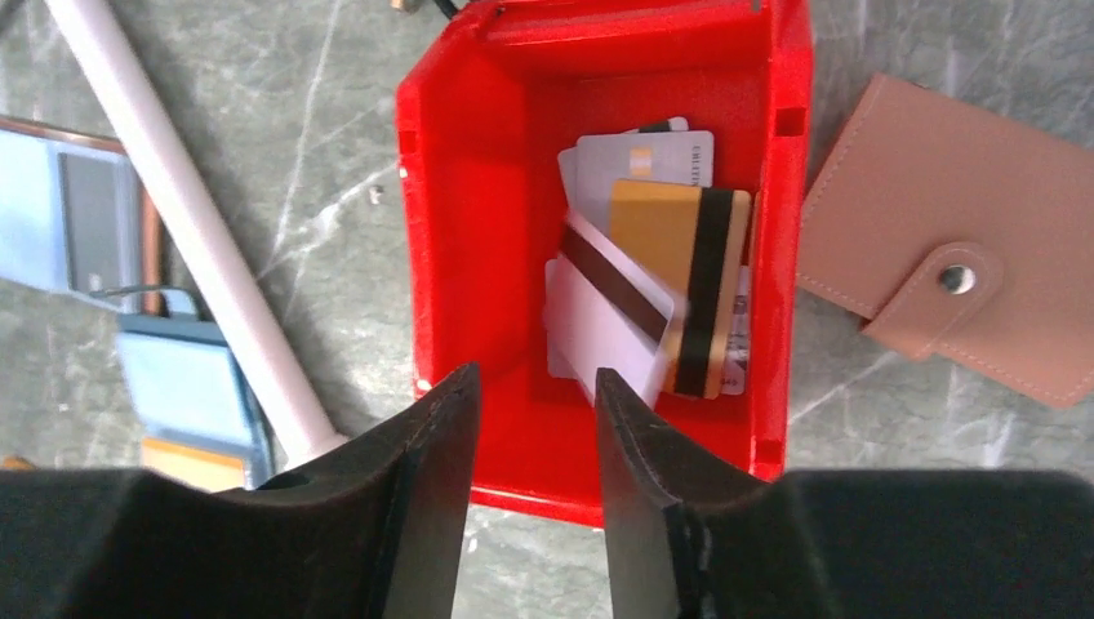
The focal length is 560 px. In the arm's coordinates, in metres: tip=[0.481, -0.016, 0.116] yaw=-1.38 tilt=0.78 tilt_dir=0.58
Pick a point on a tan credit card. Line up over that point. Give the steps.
Tan credit card: pixel (677, 225)
Going straight down, the gripper lands at: (623, 317)
Error right in the picture ≈ 0.022 m
Error up in the picture ≈ 0.039 m
Picture right, in the arm's axes = (cos(yaw), sin(yaw)) = (cos(-1.38), sin(-1.38)) = (0.190, -0.982)
Picture up, in the arm's axes = (-sin(yaw), cos(yaw)) = (0.982, 0.190)
Move = error right · picture right + error up · picture up = 0.022 · (0.190, -0.982) + 0.039 · (0.982, 0.190) = (0.042, -0.014) m
Target = tip + move = (0.481, -0.016) + (0.042, -0.014) = (0.523, -0.030) m
Length of the move = √(0.042² + (-0.014)²) = 0.044 m
Lined up already (within 0.02 m)? 0.044 ≥ 0.02, so no
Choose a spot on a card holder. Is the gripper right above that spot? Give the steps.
Card holder: pixel (947, 248)
Going straight down, the gripper lands at: (623, 317)
Error right in the picture ≈ 0.110 m
Error up in the picture ≈ 0.033 m
Picture right, in the arm's axes = (cos(yaw), sin(yaw)) = (cos(-1.38), sin(-1.38)) = (0.190, -0.982)
Picture up, in the arm's axes = (-sin(yaw), cos(yaw)) = (0.982, 0.190)
Move = error right · picture right + error up · picture up = 0.110 · (0.190, -0.982) + 0.033 · (0.982, 0.190) = (0.053, -0.102) m
Target = tip + move = (0.481, -0.016) + (0.053, -0.102) = (0.534, -0.118) m
Length of the move = √(0.053² + (-0.102)²) = 0.115 m
Lined up (within 0.02 m)? 0.115 ≥ 0.02, so no
